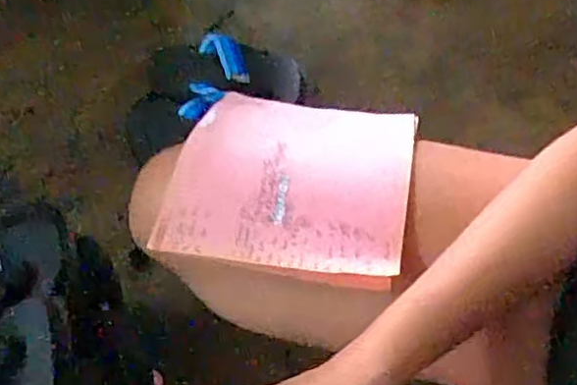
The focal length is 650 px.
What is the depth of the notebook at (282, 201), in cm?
47.4
